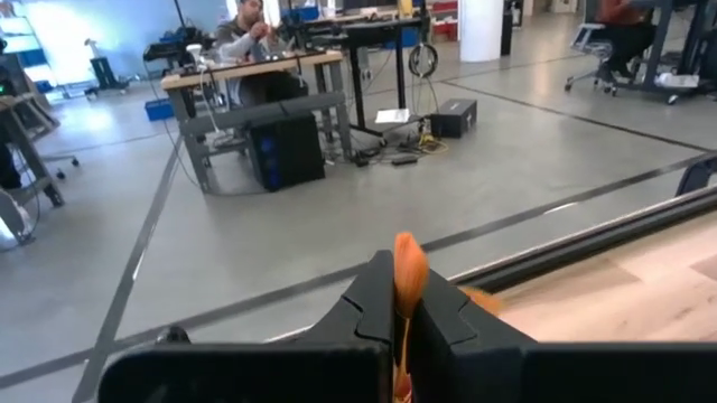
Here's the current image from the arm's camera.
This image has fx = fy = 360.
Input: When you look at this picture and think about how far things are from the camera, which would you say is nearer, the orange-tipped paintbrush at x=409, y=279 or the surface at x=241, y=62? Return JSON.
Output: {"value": "orange-tipped paintbrush at x=409, y=279"}
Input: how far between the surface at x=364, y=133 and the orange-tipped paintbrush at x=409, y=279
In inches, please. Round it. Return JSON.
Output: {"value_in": 127}
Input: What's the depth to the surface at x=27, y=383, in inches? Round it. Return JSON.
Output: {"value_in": 53}
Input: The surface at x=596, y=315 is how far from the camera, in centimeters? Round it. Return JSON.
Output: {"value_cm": 32}
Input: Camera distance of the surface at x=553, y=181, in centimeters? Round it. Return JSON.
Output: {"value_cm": 225}
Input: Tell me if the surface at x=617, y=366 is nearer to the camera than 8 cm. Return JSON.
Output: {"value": true}
